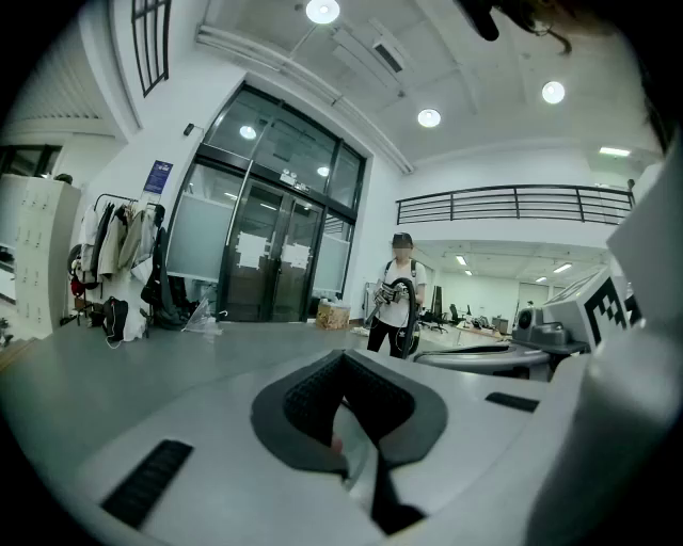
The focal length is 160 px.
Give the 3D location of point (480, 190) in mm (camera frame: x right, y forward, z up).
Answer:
(3330, 2897, 1962)

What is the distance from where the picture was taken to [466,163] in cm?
316.9

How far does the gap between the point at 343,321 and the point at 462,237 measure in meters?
3.333

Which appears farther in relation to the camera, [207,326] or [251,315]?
[251,315]

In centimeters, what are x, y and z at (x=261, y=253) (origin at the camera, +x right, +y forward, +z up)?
(-140.1, 265.5, 33.1)

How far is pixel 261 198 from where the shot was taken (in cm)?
253.0

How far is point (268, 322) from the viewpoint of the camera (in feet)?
9.196

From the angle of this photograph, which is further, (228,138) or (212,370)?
(228,138)

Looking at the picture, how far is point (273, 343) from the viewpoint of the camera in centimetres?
207.0

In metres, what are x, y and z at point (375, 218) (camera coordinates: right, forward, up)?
(0.877, 4.059, 1.420)

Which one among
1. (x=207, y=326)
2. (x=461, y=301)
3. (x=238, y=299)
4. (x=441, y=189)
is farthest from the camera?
(x=461, y=301)

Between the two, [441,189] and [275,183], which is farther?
[441,189]

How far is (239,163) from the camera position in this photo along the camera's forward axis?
212.6cm

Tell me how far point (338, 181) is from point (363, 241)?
1.625 m

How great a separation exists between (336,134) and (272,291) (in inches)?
158.76

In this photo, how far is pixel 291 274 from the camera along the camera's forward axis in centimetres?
306.8

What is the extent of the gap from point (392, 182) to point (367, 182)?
111.5 cm

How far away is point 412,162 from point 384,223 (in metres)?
2.348

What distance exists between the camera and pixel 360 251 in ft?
12.513

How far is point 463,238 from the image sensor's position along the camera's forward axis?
10.250 ft

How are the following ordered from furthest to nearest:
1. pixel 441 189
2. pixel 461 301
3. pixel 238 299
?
pixel 461 301 → pixel 441 189 → pixel 238 299

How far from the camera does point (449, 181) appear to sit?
3538mm

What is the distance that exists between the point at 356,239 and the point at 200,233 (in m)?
3.200
